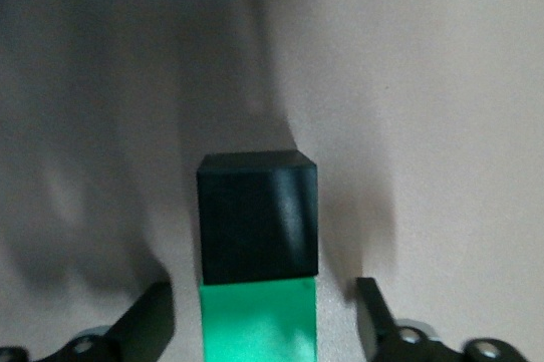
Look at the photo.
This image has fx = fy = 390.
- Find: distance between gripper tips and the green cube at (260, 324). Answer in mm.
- I estimate 50 mm.
